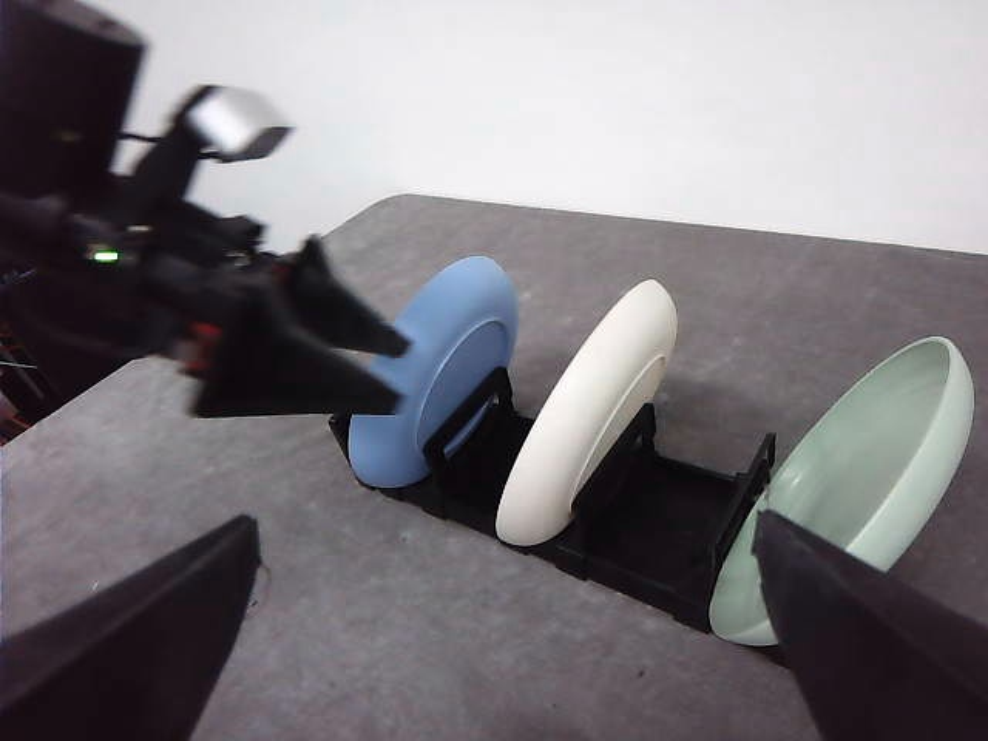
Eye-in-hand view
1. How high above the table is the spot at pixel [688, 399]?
It's 0 millimetres up.
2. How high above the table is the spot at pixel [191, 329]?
It's 277 millimetres up.
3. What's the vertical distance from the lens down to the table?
The camera is at 413 millimetres.
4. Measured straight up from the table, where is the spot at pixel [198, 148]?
It's 339 millimetres up.
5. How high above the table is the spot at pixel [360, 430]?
Its height is 126 millimetres.
